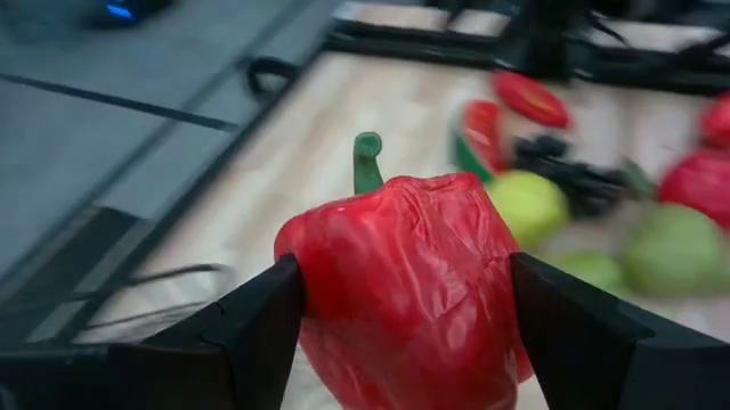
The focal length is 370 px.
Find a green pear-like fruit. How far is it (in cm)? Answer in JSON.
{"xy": [673, 252], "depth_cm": 29.4}
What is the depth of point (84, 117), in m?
2.17
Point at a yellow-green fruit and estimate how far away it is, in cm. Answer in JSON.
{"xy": [528, 198], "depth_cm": 34.1}
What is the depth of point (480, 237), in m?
0.10
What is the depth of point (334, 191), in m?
0.46
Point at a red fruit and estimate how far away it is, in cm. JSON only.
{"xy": [696, 182], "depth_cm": 33.4}
